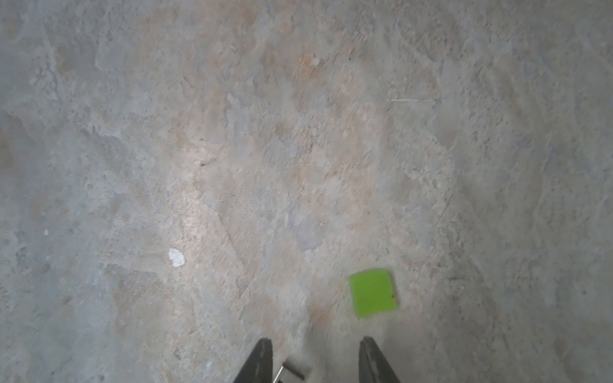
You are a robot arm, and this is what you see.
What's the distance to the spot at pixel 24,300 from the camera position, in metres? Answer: 0.130m
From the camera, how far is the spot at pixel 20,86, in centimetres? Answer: 14.4cm
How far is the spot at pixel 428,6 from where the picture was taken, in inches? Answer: 5.5in
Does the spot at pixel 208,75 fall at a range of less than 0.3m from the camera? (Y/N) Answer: Y
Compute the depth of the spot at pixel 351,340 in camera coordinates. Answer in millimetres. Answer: 120mm
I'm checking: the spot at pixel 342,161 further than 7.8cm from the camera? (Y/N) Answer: Y
